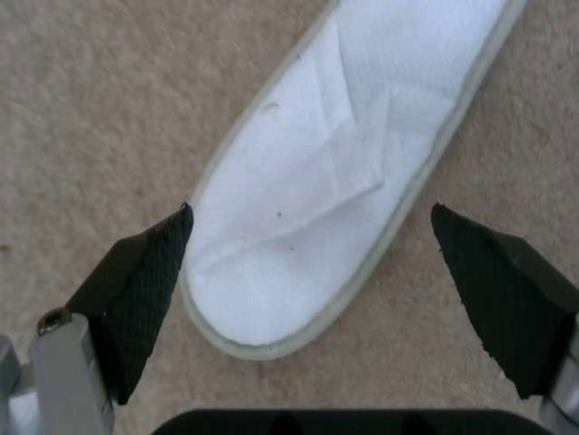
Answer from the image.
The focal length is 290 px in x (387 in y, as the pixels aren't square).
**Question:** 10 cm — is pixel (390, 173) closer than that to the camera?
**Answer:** Nope

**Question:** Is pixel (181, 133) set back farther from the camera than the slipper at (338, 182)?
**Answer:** Yep

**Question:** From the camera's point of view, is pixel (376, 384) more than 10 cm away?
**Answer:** Yep

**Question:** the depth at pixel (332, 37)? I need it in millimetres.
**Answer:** Looks like 156 mm.

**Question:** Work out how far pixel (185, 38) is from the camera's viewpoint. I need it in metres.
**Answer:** 0.20 m from the camera.

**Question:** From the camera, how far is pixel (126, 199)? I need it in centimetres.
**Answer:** Depth: 21 cm.

